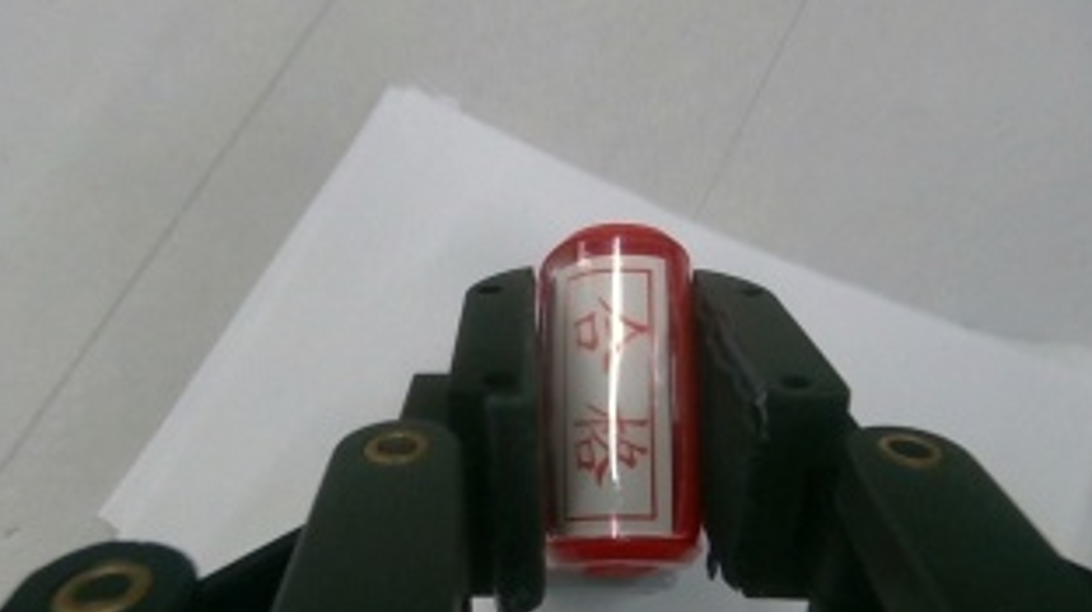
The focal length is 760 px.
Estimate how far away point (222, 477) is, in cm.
13.5
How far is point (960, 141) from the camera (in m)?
0.160
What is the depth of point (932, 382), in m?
0.143
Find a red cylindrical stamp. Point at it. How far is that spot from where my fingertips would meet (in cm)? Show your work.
Where the fingertips would meet: pixel (593, 376), depth ≈ 10.8 cm
Red cylindrical stamp: pixel (614, 410), depth ≈ 10.4 cm
Forward = object depth - fingertip depth = 10.4 - 10.8 = -0.4 cm
Right of the fingertips ≈ 0.3 cm
Down from the fingertips ≈ 0.5 cm
Total distance = √(forward² + right² + down²) = √((-0.4)² + 0.3² + 0.5²) = 0.7 cm
